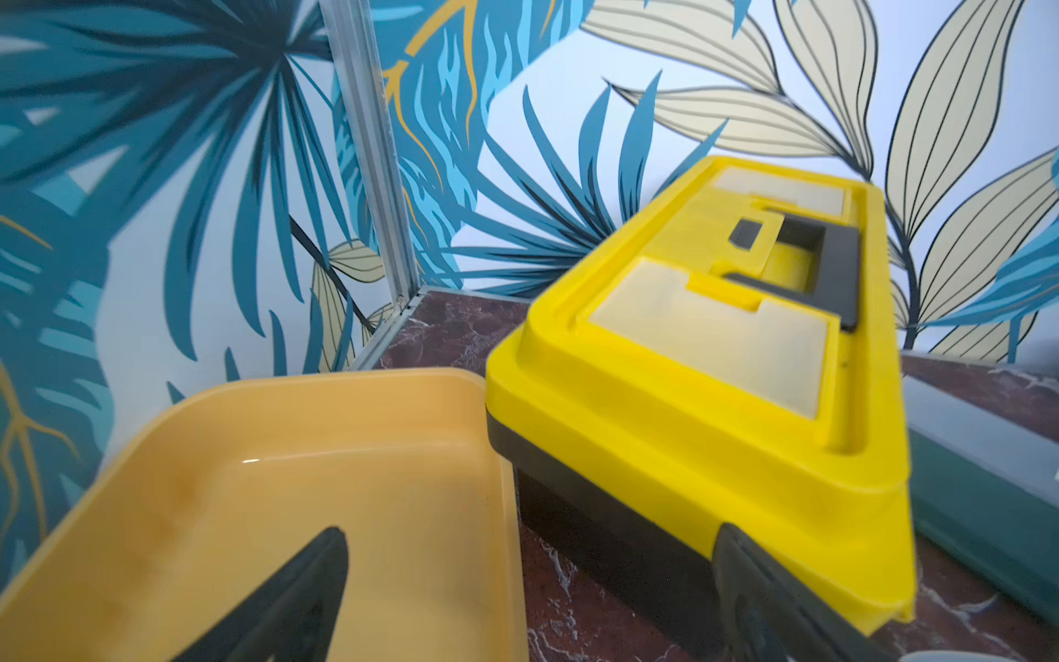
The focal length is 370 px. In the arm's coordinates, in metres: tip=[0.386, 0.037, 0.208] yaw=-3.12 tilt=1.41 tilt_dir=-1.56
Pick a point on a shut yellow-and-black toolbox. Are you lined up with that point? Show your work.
Shut yellow-and-black toolbox: pixel (717, 354)
Spot straight below the gripper: (527, 553)
Offset right in the picture ≈ 0.083 m
Offset up in the picture ≈ 0.075 m
Picture right, in the arm's axes = (cos(yaw), sin(yaw)) = (cos(-3.12), sin(-3.12)) = (-1.000, -0.022)
Picture up, in the arm's axes = (-sin(yaw), cos(yaw)) = (0.022, -1.000)
Move = offset right × picture right + offset up × picture up = 0.083 × (-1.000, -0.022) + 0.075 × (0.022, -1.000) = (-0.081, -0.077) m
Target = tip + move = (0.386, 0.037) + (-0.081, -0.077) = (0.305, -0.040) m
Distance to move = √((-0.081)² + (-0.077)²) = 0.112 m
Lined up (within 0.02 m)? 0.112 ≥ 0.02, so no
